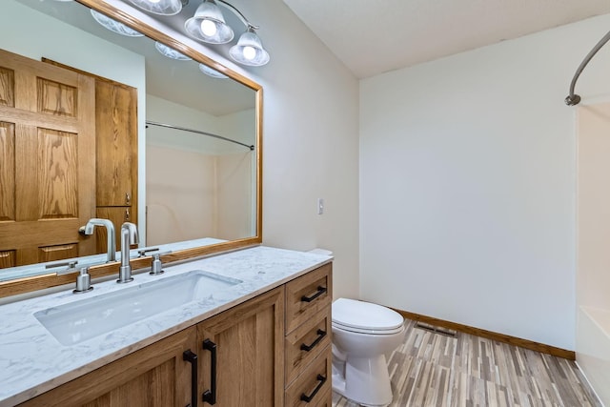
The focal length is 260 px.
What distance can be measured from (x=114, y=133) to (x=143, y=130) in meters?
0.11

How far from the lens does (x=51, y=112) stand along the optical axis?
0.82 m

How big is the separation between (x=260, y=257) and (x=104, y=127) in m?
0.81

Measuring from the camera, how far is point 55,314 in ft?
2.29

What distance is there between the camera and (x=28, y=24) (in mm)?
786

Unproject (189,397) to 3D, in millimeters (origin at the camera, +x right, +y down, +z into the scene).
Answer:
(-276, 463, 621)

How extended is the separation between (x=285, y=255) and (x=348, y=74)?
2005 millimetres

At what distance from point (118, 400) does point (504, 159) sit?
262cm

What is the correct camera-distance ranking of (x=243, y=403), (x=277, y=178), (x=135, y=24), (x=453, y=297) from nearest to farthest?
(x=243, y=403) < (x=135, y=24) < (x=277, y=178) < (x=453, y=297)

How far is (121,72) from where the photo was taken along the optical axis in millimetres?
1004

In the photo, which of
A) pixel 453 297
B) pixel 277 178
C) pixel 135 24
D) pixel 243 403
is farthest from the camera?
pixel 453 297

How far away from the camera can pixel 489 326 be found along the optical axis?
214 cm

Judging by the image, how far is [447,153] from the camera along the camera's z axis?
7.52ft

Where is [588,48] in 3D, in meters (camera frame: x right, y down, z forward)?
(2.00, -1.10, 1.84)

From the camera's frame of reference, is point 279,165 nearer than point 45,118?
No

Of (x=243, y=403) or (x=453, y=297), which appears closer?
(x=243, y=403)

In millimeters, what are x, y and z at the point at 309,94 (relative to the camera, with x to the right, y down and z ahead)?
(32, -811, 1944)

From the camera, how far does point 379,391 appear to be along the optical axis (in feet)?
4.84

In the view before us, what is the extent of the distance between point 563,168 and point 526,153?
243 mm

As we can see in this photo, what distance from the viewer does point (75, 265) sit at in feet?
2.76

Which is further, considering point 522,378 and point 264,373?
point 522,378

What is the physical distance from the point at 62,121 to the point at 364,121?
7.89ft

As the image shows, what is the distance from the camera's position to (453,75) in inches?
89.5
